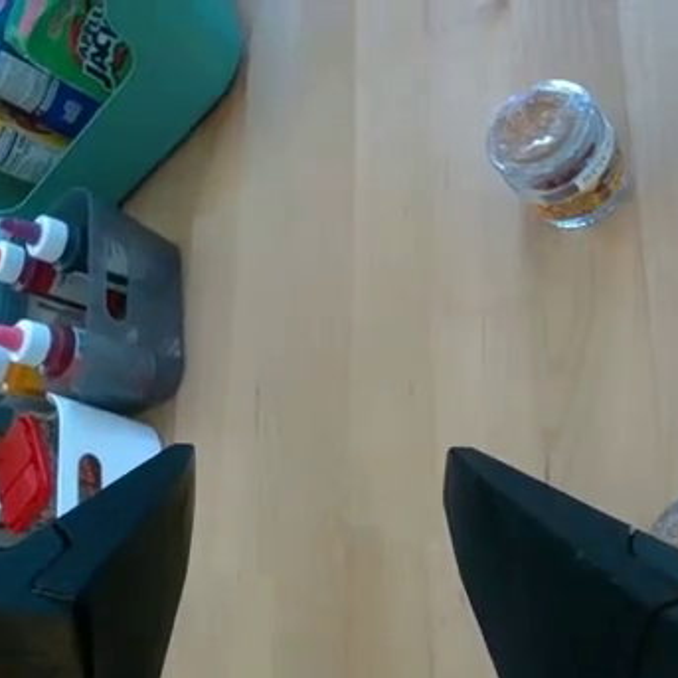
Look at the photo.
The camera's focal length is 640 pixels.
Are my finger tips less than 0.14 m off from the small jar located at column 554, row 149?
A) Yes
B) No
B
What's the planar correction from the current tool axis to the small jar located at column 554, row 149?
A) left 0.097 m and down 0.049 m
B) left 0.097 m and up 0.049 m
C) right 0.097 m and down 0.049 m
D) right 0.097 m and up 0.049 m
D
